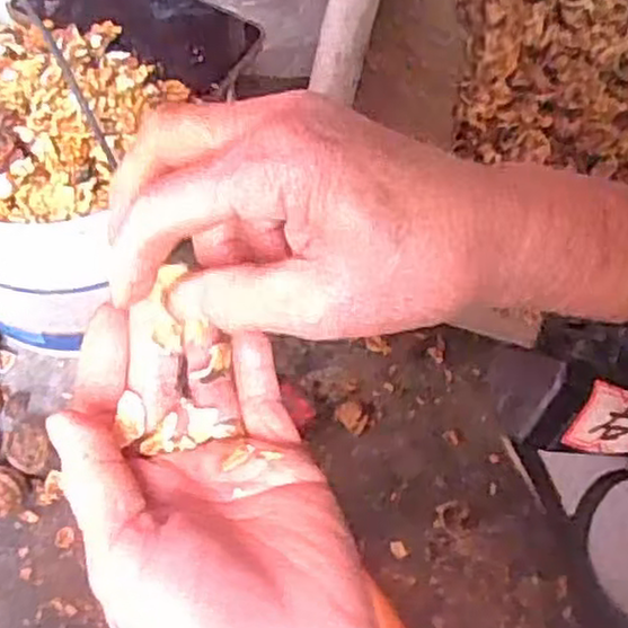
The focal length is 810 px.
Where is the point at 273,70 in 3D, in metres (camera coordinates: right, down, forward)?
(-0.032, -0.191, 0.631)

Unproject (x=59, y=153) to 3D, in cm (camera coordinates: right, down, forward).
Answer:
(-14.5, -9.1, 45.3)

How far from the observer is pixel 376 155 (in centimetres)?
22.1

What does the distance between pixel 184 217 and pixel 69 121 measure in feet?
0.867

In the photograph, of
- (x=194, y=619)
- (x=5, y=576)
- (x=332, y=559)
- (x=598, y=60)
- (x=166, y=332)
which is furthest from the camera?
(x=598, y=60)

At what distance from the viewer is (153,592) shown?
0.689ft

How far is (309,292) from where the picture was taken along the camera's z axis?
227 millimetres

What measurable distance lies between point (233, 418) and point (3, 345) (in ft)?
1.164

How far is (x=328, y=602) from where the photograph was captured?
8.79 inches

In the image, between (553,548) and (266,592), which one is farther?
(553,548)

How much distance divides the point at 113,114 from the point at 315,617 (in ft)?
1.056

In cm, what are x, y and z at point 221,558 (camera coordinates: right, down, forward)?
(-2.5, 6.5, 21.8)

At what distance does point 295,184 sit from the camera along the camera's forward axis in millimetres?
214

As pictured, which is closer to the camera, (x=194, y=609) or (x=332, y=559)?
(x=194, y=609)

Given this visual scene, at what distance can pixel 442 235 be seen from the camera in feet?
0.722

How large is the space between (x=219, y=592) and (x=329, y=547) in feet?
0.123

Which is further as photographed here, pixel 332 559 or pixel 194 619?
pixel 332 559

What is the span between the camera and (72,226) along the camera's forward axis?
442 millimetres

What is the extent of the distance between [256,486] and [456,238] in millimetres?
99

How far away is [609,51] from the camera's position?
751mm

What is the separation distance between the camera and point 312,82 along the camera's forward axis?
22.41 inches

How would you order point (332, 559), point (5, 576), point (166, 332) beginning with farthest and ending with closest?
point (5, 576) > point (166, 332) > point (332, 559)

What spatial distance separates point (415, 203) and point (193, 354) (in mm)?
96
